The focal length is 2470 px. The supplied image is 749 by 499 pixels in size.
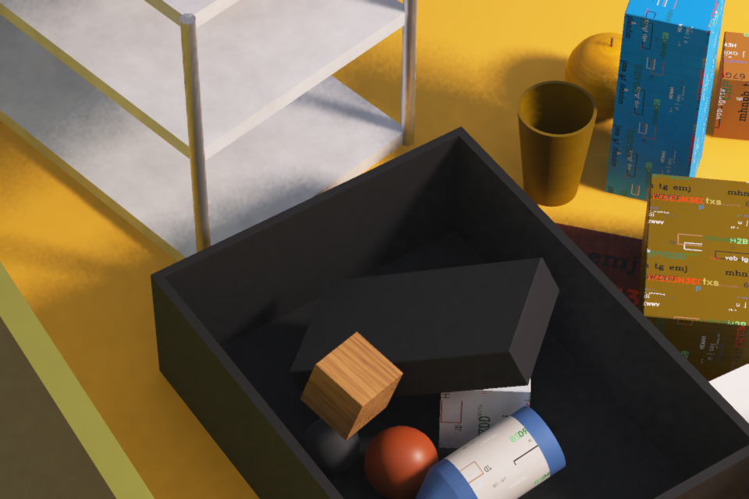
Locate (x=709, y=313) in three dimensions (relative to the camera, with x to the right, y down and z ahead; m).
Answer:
(0.266, 0.051, 1.964)

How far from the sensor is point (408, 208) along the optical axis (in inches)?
82.05

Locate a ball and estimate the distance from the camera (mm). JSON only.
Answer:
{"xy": [399, 461], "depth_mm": 1912}

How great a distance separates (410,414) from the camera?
2.010m

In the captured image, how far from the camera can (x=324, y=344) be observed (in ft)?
6.460

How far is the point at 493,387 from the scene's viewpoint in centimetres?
190.2

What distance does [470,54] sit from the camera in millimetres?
2298

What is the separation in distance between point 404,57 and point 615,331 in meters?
0.334

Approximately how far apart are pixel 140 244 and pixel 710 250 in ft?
1.617

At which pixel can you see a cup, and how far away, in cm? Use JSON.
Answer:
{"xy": [554, 139], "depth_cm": 209.4}

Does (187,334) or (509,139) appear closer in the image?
(187,334)

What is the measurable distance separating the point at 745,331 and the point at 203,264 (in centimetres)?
43.4

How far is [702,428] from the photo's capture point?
1907 mm

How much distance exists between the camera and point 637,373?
6.437 ft

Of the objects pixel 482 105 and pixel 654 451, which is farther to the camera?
pixel 482 105

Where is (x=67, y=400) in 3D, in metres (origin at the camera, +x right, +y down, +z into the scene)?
(-0.192, 0.095, 1.548)

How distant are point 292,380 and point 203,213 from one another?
0.513 feet

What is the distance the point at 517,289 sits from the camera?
1917 millimetres
